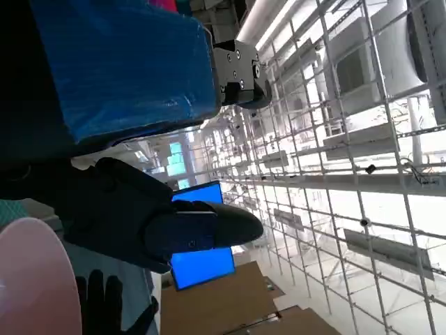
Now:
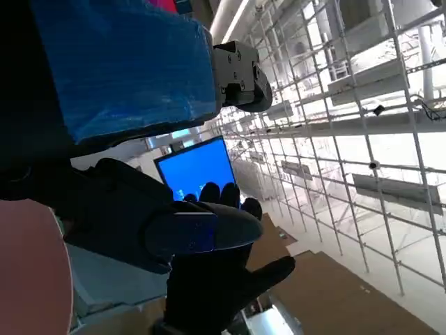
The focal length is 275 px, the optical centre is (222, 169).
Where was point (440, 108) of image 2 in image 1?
[428, 173]
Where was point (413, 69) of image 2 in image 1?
[403, 134]
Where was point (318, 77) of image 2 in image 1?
[314, 132]
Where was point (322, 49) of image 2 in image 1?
[319, 107]
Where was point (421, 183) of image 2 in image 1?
[411, 244]
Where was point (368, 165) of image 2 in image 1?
[360, 221]
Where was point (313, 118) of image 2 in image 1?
[307, 170]
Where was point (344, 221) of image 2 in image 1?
[334, 277]
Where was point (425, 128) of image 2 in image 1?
[414, 191]
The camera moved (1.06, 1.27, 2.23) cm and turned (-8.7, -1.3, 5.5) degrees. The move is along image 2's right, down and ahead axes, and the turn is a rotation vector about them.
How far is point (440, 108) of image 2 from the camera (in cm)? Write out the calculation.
Same point in image 1: (428, 173)
Lens distortion: small
With the camera's turn undone = (428, 173) rotated by (8.7, 1.3, -5.5) degrees = (439, 110)
Parallax in y = 110 - 108 = 2 px, too small to triangulate
Depth by eye ~ 201.1 cm
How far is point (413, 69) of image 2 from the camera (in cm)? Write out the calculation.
Same point in image 1: (403, 134)
Lens distortion: small
With the camera's turn undone = (403, 134) rotated by (8.7, 1.3, -5.5) degrees = (413, 71)
Parallax in y = 71 - 69 = 2 px, too small to triangulate
Depth by eye ~ 213.7 cm
